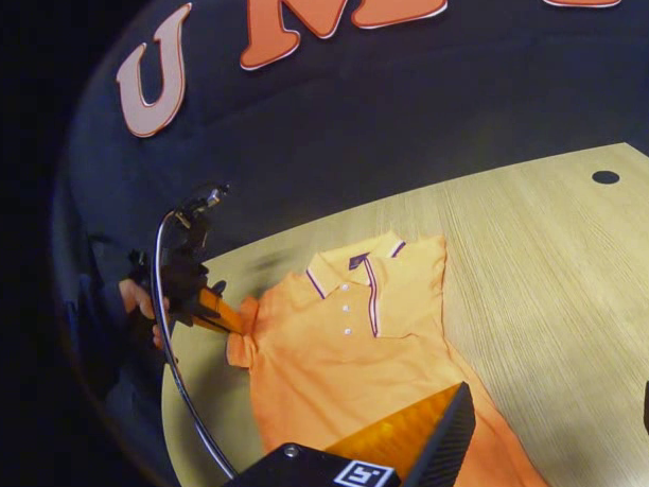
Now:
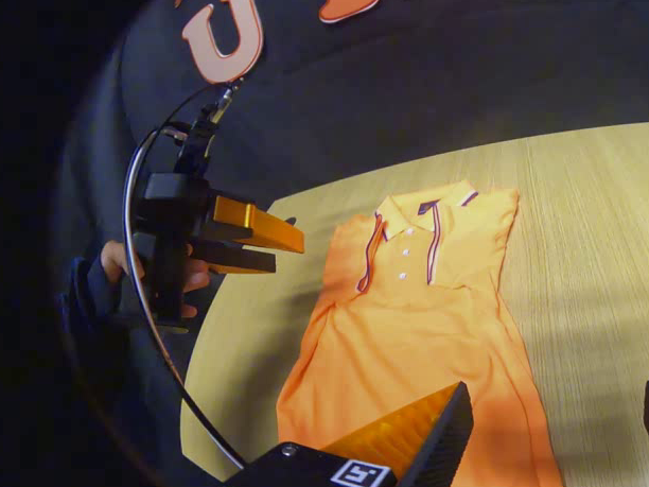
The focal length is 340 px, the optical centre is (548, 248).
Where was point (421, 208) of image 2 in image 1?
[352, 263]
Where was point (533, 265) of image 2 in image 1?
[471, 306]
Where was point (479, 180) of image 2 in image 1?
[404, 230]
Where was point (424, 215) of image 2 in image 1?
[357, 270]
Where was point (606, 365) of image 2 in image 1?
[560, 386]
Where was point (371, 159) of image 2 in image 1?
[293, 212]
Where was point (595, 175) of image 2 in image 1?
[512, 212]
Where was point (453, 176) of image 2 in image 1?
[377, 228]
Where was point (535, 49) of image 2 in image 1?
[445, 93]
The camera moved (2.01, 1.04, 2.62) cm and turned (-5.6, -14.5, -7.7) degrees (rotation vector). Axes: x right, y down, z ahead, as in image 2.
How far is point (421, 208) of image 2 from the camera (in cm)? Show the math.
Match in image 1: (352, 263)
Lens distortion: too large to triangulate
Depth by eye: about 50.2 cm
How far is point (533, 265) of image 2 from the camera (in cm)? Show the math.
Match in image 1: (471, 306)
Lens distortion: too large to triangulate
Depth by eye: about 39.2 cm
